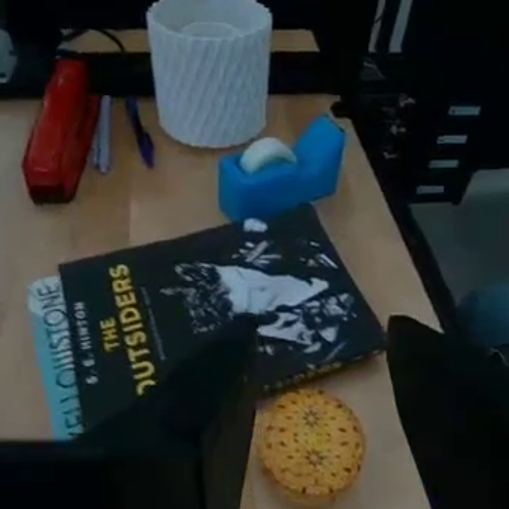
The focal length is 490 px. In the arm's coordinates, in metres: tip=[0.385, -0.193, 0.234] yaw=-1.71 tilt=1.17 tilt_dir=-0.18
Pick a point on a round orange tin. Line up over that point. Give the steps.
Round orange tin: pixel (308, 443)
Where the gripper would land: below the picture
Gap right in the picture ≈ 0.027 m
Gap up in the picture ≈ 0.060 m
Picture right, in the arm's axes = (cos(yaw), sin(yaw)) = (cos(-1.71), sin(-1.71)) = (-0.139, -0.990)
Picture up, in the arm's axes = (-sin(yaw), cos(yaw)) = (0.990, -0.139)
Move = gap right × picture right + gap up × picture up = 0.027 × (-0.139, -0.990) + 0.060 × (0.990, -0.139) = (0.056, -0.035) m
Target = tip + move = (0.385, -0.193) + (0.056, -0.035) = (0.441, -0.228) m
Length of the move = √(0.056² + (-0.035)²) = 0.066 m
Lined up before the move (within 0.02 m)? 0.066 ≥ 0.02, so no
